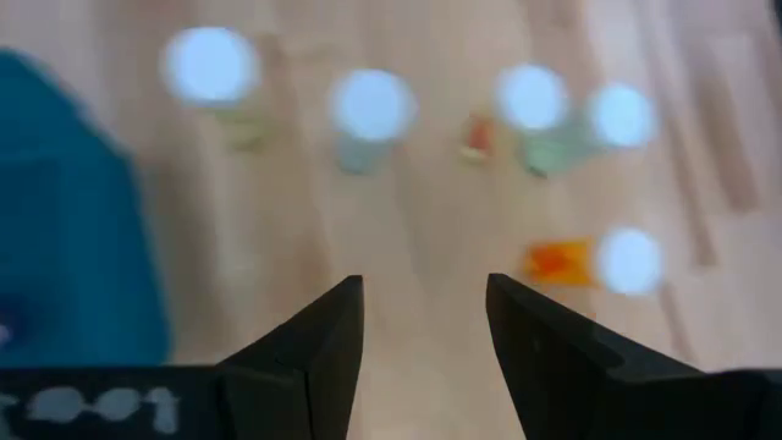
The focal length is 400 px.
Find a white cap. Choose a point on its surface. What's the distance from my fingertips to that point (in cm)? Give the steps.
Where the fingertips would meet: at (430, 292), depth ≈ 11.0 cm
White cap: at (373, 104), depth ≈ 14.2 cm
Forward = object depth - fingertip depth = 14.2 - 11.0 = 3.2 cm
Right of the fingertips ≈ -1.8 cm
Down from the fingertips ≈ -6.2 cm
Straight-line distance = sqrt(forward^2 + right^2 + down^2) = sqrt(3.2^2 + (-1.8)^2 + (-6.2)^2) = 7.2 cm
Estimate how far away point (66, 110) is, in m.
0.15
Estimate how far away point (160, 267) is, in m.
0.18
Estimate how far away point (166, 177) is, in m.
0.18
